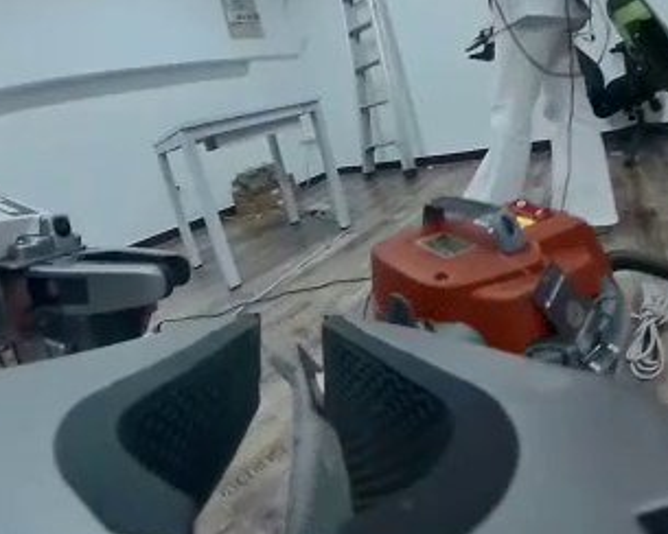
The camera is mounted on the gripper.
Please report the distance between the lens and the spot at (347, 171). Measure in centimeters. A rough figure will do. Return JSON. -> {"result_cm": 370}
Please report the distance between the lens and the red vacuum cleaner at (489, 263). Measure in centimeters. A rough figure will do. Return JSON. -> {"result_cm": 33}
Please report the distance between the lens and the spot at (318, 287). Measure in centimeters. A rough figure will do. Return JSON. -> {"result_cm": 142}
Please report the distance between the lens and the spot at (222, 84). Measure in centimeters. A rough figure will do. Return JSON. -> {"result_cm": 282}
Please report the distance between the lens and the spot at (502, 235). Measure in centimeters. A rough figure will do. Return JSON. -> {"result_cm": 34}
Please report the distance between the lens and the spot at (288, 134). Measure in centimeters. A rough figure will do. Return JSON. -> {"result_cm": 342}
